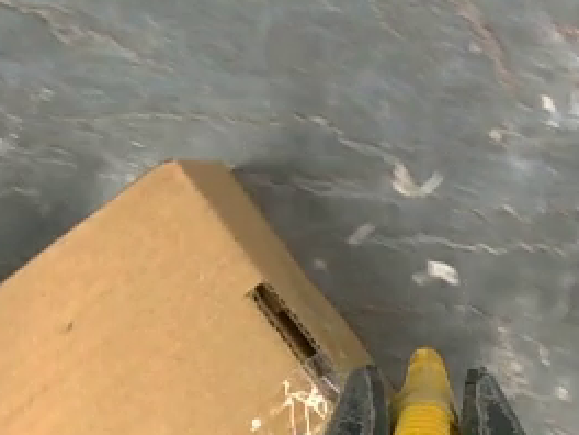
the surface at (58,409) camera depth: 18 cm
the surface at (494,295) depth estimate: 22 cm
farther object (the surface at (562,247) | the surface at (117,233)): The surface at (562,247)
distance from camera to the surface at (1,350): 18 cm
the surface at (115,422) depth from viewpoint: 18 cm
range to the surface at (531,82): 22 cm
